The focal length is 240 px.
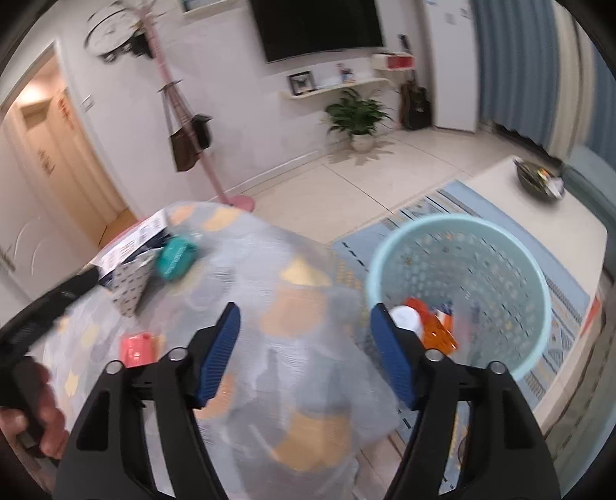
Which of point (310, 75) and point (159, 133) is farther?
point (310, 75)

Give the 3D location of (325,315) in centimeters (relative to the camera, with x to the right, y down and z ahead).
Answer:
(1.3, 5.0, 17.8)

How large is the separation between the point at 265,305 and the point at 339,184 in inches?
58.67

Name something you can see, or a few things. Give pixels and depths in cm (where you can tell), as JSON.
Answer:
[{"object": "white coffee table", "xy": [539, 215]}, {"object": "white-capped bottle", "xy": [404, 317], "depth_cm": 25.1}, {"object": "light blue basket", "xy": [512, 361]}, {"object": "dark bowl", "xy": [537, 178]}, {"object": "blue rug", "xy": [421, 211]}, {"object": "potted plant", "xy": [355, 115], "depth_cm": 154.6}]

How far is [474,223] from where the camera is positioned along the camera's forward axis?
0.297 metres

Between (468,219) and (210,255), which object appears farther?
(468,219)

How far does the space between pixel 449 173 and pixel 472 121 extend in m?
0.984

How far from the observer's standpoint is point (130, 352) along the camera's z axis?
161mm

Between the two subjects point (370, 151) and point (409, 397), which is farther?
point (370, 151)

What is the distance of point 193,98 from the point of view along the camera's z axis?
1194 mm

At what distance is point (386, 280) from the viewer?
1.029ft

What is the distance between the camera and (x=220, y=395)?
0.148m

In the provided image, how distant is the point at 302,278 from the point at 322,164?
1.764 metres

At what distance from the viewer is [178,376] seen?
61 millimetres

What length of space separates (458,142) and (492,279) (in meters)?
2.077

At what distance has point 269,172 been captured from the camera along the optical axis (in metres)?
1.796

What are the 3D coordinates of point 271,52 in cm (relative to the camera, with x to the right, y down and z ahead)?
(-24.6, -131.9, 115.8)

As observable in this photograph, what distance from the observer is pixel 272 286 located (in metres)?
0.204
